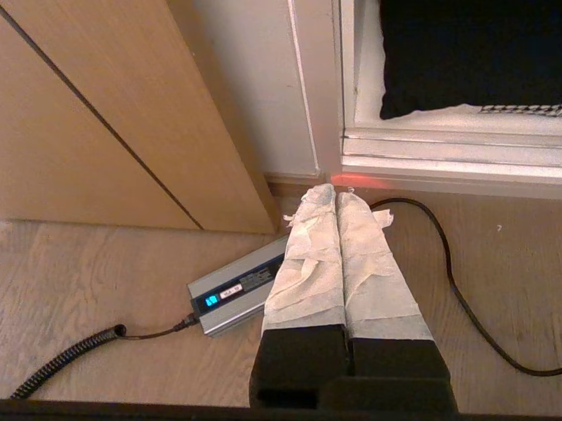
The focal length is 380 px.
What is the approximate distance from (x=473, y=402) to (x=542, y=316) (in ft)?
0.67

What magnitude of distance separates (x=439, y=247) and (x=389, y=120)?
0.28m

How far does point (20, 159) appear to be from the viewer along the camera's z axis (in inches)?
24.79

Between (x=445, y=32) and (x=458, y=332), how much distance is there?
0.60m

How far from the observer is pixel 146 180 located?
63.8 centimetres

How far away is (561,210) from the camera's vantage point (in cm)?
75.5

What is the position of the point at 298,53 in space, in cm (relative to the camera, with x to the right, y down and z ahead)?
(2.3, -21.3, 52.2)

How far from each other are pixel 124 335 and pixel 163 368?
0.10 meters

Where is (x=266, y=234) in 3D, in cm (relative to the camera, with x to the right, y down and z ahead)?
(-3.2, 5.1, 82.5)

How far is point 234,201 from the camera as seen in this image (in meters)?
0.68

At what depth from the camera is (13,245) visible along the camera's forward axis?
3.015 ft

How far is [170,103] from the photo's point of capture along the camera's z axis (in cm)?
44.9

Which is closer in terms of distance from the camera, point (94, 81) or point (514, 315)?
point (94, 81)

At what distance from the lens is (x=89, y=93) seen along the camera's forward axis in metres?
0.45

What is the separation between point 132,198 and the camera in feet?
2.36

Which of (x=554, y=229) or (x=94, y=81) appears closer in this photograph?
(x=94, y=81)

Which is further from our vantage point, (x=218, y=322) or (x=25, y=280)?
(x=25, y=280)
